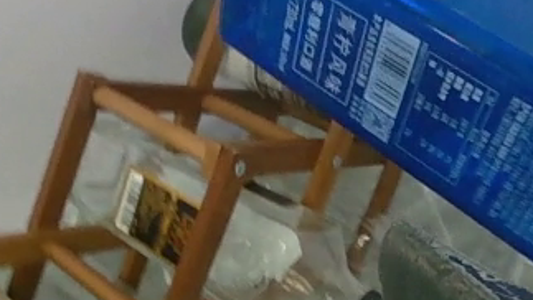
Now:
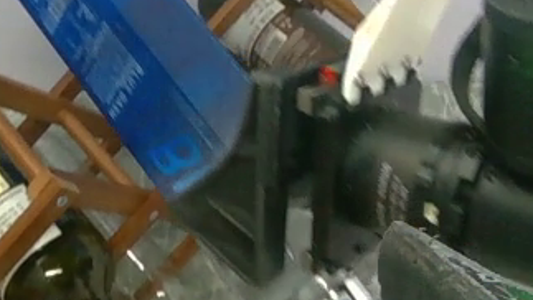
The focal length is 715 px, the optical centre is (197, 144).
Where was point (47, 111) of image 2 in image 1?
[32, 250]
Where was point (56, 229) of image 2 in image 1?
out of view
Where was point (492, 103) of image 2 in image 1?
moved
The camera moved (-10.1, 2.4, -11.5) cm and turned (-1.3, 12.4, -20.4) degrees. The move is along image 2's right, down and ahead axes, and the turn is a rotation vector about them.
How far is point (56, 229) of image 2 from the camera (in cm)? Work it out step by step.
In image 1: out of view, so can't triangulate
Estimated depth ≈ 43.4 cm
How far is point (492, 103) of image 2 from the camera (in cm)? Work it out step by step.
In image 1: it moved, so can't triangulate
Estimated depth ≈ 24.5 cm
